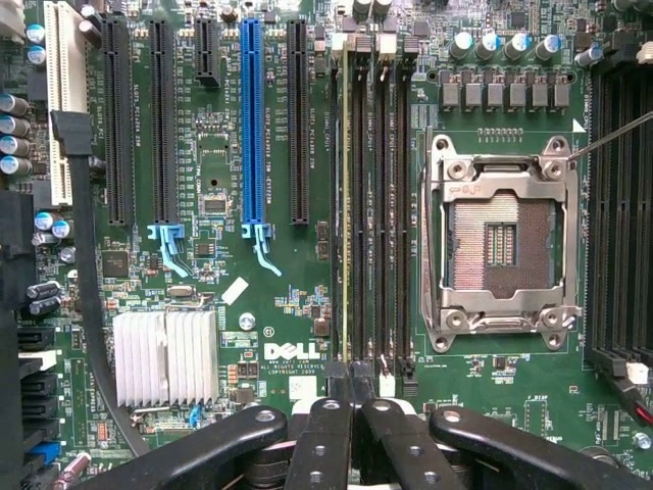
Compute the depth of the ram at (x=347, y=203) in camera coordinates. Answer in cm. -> Somewhere near 18.8 centimetres.
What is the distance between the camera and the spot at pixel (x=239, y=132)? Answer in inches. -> Maybe 7.4 inches.
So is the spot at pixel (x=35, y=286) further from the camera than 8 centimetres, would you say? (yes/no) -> yes
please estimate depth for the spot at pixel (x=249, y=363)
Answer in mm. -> The depth is 192 millimetres.
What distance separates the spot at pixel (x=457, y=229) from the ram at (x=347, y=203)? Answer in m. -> The distance is about 0.054 metres.
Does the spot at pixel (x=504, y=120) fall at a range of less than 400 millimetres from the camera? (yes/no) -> yes
